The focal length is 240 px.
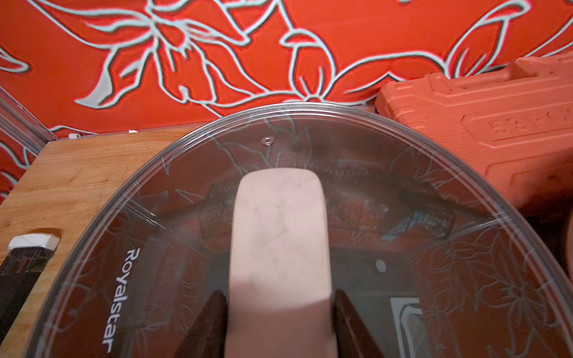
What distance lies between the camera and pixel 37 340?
0.106 meters

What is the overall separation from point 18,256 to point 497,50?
68.1cm

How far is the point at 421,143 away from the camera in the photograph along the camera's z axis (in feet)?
0.514

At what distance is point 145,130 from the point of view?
1.382 ft

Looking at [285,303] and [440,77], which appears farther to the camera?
[440,77]

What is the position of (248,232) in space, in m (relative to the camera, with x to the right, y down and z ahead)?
(-0.016, 0.021, 0.097)

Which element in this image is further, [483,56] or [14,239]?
[483,56]

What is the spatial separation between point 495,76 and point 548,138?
0.412 ft

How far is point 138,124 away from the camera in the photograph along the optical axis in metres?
0.416

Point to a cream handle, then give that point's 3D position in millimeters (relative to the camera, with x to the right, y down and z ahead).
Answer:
(281,228), at (-2, 19, 98)

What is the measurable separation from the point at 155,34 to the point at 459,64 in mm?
443

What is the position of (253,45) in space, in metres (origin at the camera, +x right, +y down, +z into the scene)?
(-0.048, -0.177, 0.324)

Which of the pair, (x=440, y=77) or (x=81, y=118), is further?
(x=81, y=118)

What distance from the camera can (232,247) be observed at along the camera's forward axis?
3.75 inches

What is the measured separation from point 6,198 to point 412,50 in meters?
0.635

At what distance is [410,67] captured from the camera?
0.359m

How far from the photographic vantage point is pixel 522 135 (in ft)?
0.807

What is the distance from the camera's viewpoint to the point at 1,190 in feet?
1.213
